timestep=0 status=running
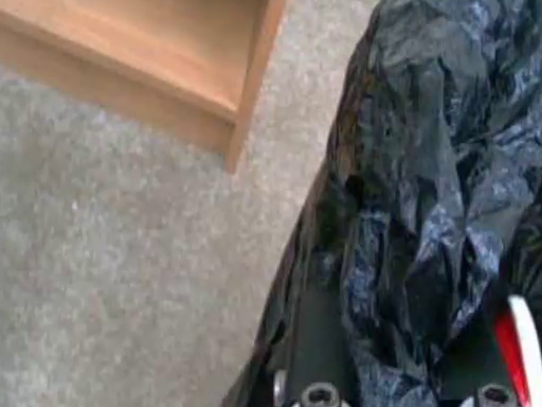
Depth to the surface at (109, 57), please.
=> 478 mm.
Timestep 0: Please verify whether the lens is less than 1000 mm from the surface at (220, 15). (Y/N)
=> Y.
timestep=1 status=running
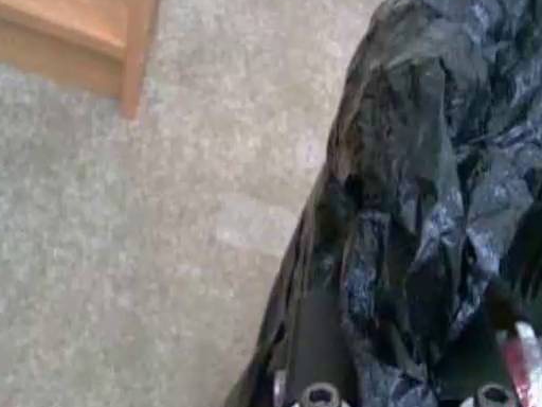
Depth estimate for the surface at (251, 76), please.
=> 613 mm.
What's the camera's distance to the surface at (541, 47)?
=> 128 mm.
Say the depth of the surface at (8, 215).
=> 457 mm.
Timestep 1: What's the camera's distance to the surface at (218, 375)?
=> 448 mm.
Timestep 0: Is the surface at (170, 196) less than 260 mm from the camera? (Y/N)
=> N.
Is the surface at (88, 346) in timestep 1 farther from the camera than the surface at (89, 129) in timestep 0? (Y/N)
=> N.
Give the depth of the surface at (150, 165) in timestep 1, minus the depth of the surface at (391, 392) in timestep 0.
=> 426 mm.
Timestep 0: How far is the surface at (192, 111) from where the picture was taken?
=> 518 mm.
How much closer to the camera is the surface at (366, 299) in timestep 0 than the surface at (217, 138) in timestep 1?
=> 457 mm.
